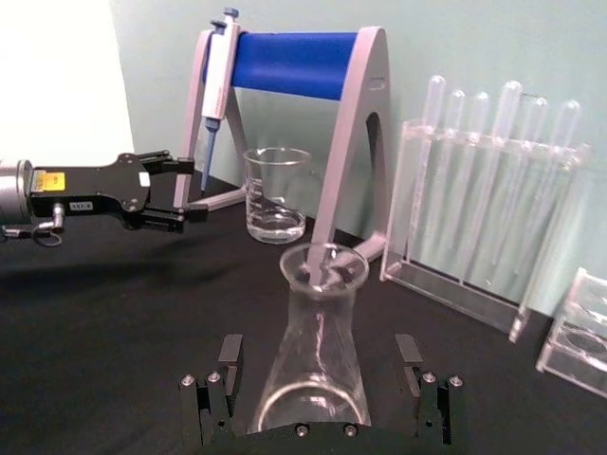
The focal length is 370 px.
Looking at pixel (151, 381) and pixel (379, 186), the one further back is pixel (379, 186).
The Euclidean distance from pixel (63, 158) to the white strip at (81, 206) measures seventy-five centimetres.
Measured from the camera, pixel (63, 158) sits behind the yellow label at (49, 177) by sixty-one centimetres.
